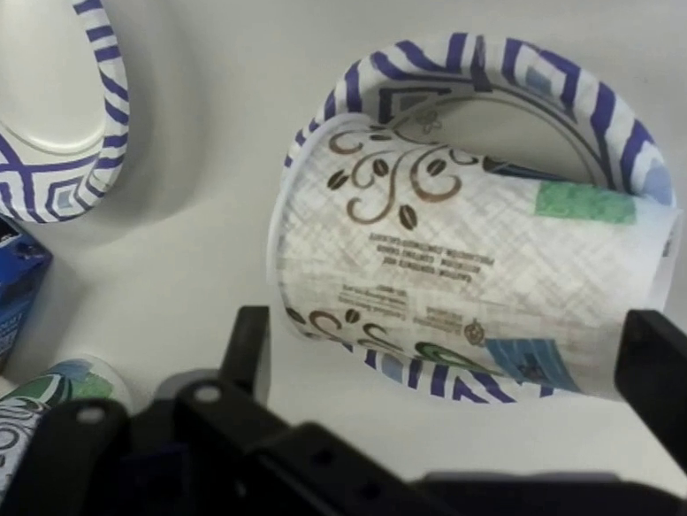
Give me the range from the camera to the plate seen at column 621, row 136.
20.9 centimetres.
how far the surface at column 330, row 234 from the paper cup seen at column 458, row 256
4.2 centimetres.
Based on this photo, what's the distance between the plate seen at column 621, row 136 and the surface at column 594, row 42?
4.6 centimetres.
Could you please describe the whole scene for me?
A black gripper is positioned around a decorated paper cup that is tipped on its side over a patterned paper plate or bowl on a white surface. Another piece of similarly patterned paper tableware is at the upper left. Part of a blue object and another decorated cup can be seen along the left side.
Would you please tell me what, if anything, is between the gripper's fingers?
A paper cup lying on its side is between the gripper's fingers.
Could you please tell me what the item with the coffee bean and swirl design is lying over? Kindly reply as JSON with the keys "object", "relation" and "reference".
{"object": "paper cup", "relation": "on", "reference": "patterned paper plate or bowl"}
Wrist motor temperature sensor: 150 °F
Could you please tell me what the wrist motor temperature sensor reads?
The wrist motor temperature sensor reads 150 °F.
